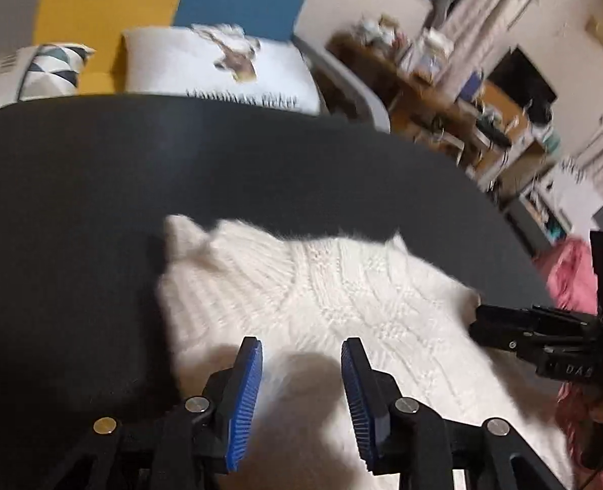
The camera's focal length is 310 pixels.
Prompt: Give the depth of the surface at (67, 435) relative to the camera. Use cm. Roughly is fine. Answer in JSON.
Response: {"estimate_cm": 10}

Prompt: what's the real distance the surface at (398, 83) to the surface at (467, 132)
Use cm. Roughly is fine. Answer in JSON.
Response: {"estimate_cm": 67}

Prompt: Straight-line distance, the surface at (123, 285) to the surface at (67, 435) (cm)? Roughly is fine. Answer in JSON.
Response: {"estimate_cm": 10}

